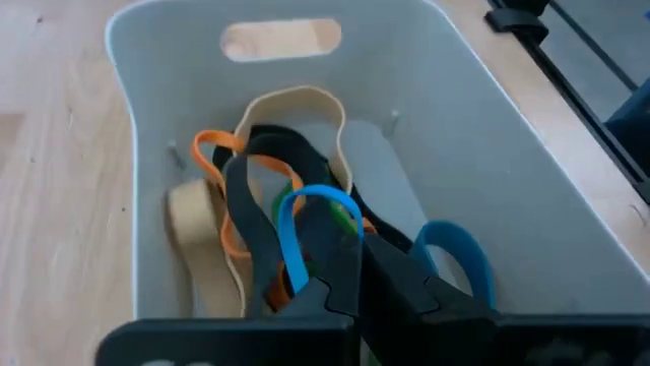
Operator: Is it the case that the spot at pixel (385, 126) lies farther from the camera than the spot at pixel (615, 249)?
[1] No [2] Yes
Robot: [2]
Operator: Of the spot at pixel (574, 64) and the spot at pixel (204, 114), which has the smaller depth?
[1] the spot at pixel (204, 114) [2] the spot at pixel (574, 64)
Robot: [1]
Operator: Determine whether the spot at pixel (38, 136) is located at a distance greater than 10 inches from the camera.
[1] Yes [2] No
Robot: [2]
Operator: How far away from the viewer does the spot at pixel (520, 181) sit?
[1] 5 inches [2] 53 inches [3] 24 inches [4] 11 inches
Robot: [1]
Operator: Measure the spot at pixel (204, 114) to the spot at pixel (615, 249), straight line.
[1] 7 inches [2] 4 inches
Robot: [1]
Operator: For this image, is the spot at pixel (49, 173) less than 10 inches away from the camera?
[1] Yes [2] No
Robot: [1]
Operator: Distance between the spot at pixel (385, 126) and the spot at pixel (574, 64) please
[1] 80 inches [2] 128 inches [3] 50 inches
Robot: [1]
